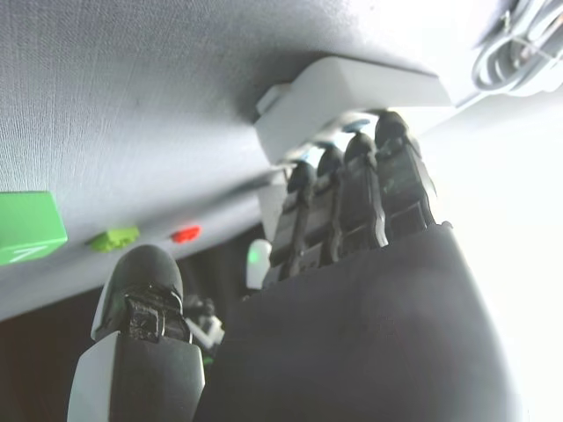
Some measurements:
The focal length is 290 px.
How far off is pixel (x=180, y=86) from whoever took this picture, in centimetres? Close to 12 centimetres.
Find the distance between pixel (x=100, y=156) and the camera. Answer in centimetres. 15 centimetres.
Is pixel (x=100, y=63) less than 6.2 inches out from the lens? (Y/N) Y
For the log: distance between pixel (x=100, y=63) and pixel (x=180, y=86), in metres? Best guess: 0.03 metres.
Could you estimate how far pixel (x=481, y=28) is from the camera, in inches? About 7 inches.
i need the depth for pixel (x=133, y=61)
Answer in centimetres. It's roughly 10 centimetres from the lens.
